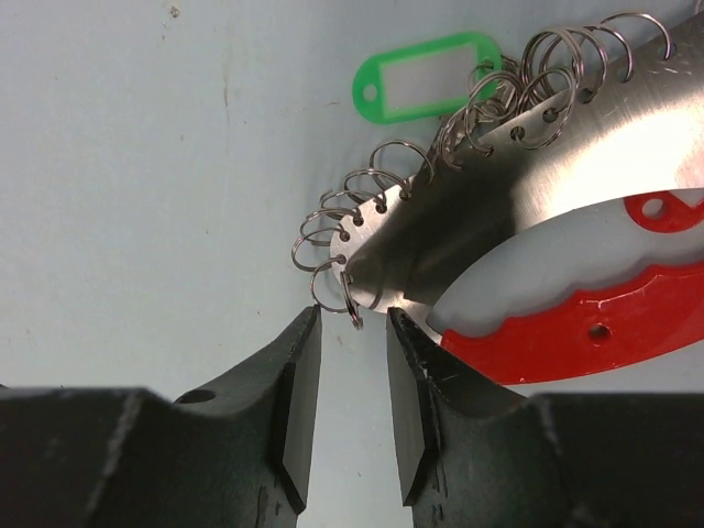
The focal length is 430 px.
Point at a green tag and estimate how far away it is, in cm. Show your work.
Position in the image: (416, 81)
Edges: (353, 99), (501, 61)
Span in pixels = sqrt((501 - 353)^2 + (99 - 61)^2) = 153 px
Physical span: about 5.0 cm
Depth = focal length * physical span / span in pixels = 430 * 5.0 / 153 = 14.1 cm
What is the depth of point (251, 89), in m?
0.163
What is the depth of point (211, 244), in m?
0.192
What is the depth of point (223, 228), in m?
0.187
